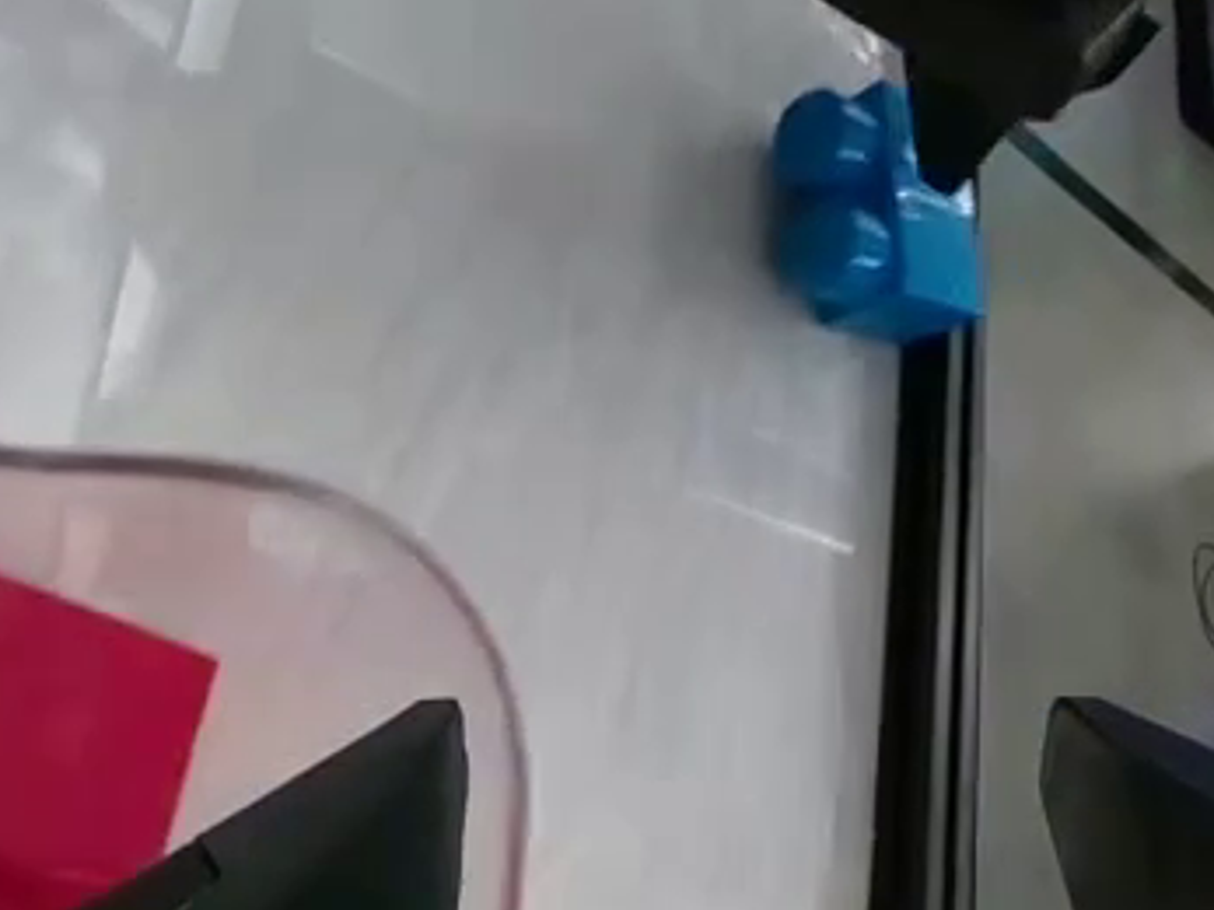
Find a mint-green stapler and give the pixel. No mint-green stapler in view, so I can't say.
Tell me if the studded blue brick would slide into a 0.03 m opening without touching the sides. no
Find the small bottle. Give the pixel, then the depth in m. I can't find the small bottle in this picture.
